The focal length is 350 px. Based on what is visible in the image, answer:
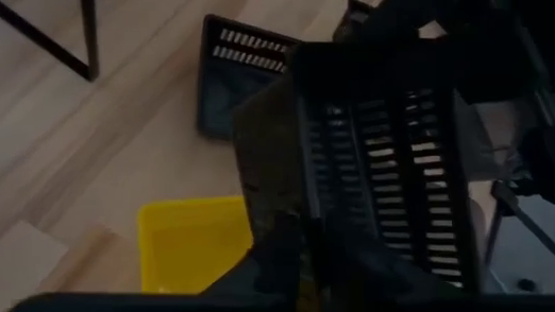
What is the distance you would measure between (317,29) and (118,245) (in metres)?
0.333

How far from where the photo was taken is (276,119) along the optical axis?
120 mm

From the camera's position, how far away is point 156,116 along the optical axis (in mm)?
326

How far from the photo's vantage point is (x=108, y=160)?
299 mm

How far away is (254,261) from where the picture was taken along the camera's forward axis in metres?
0.070

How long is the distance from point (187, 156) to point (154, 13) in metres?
0.149

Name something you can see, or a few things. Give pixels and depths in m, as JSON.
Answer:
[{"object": "yellow basket", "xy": [192, 241], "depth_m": 0.306}]

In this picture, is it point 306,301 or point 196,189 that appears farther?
point 196,189

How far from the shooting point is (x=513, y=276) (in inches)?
67.73

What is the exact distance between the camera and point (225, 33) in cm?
33.7

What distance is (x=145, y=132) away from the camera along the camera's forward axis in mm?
318

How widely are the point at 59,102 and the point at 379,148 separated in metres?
0.272

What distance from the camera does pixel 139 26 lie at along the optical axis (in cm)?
34.0

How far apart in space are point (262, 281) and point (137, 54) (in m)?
0.323

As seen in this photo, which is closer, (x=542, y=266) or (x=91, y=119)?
(x=91, y=119)

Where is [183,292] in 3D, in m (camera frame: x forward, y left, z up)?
(0.296, 0.082, -0.119)

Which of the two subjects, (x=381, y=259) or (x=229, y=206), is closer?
(x=381, y=259)

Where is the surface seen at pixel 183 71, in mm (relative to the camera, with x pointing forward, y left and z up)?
(348, 93, 84)
